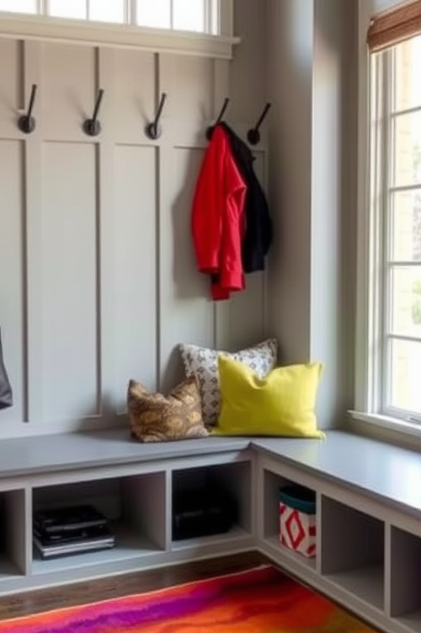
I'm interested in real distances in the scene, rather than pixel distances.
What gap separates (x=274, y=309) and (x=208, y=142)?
835 mm

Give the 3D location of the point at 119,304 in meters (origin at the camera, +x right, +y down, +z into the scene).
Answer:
(-0.41, -0.05, 3.46)

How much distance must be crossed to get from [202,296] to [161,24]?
49.3 inches

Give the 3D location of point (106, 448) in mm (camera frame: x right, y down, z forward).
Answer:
(-411, 520, 3068)

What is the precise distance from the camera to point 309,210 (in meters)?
3.45

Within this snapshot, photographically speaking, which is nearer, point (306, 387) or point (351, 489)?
point (351, 489)

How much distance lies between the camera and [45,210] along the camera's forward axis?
326 centimetres

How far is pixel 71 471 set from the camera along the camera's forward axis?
9.40 ft

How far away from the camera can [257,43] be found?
373cm

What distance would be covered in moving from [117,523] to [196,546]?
430 mm

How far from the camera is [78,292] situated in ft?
11.0

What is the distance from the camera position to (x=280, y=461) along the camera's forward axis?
10.1ft

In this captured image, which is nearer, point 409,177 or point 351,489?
point 351,489

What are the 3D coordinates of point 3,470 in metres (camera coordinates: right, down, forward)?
(-0.73, 0.55, 2.72)

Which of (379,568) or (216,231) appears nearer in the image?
(379,568)

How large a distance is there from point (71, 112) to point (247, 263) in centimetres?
104

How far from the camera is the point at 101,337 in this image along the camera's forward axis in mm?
3406

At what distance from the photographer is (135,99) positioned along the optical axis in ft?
11.3

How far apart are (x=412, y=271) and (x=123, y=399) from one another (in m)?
1.33

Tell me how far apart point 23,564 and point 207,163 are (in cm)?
188

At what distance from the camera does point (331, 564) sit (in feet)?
9.50
